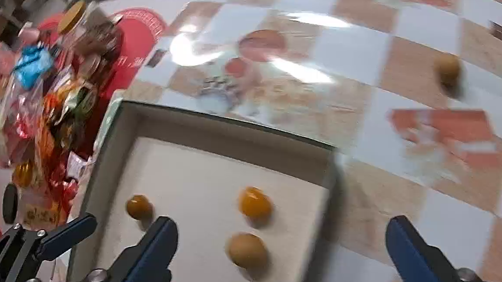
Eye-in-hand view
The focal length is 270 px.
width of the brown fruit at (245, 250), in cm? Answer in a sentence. The width of the brown fruit at (245, 250) is 2.8 cm.
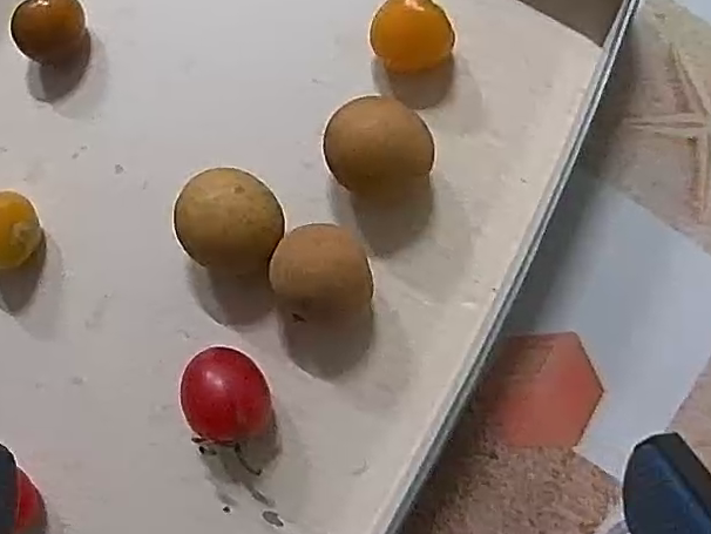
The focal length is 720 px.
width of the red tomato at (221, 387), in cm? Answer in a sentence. The width of the red tomato at (221, 387) is 2.1 cm.
